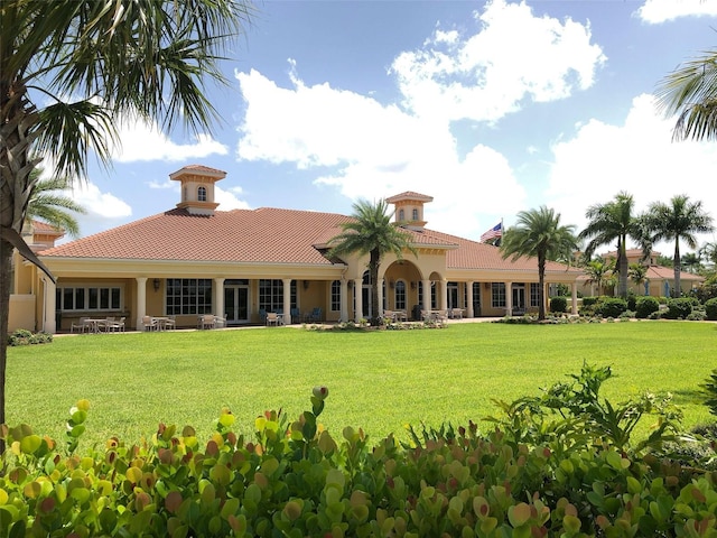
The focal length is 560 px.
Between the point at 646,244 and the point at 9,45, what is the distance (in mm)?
53693

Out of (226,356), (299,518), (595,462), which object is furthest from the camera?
(226,356)

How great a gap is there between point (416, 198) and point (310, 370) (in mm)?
27148

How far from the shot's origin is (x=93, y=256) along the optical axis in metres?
25.2

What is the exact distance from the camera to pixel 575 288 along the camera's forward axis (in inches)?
1661

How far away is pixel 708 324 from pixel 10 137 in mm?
35443

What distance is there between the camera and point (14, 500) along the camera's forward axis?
2.11 m

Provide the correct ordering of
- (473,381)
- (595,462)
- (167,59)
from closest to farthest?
1. (595,462)
2. (167,59)
3. (473,381)

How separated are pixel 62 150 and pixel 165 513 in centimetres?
396

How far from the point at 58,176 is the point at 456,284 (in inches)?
1418

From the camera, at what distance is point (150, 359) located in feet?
50.3

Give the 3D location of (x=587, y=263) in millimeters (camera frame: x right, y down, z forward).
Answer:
(24017, -528, 58719)

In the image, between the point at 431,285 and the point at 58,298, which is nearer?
the point at 58,298

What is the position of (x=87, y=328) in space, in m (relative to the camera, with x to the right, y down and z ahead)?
(-12.46, 2.76, 25.80)

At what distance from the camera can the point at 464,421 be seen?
25.0ft

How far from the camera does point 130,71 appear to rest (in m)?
4.79

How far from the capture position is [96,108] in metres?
5.06

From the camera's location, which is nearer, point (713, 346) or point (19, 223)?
point (19, 223)

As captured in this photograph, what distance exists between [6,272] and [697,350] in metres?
18.5

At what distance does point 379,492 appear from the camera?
241 centimetres

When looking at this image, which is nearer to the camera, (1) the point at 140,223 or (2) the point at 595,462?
(2) the point at 595,462

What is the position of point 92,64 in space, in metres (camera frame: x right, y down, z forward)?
(-2.20, -1.69, 4.63)

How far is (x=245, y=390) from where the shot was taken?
33.9 ft
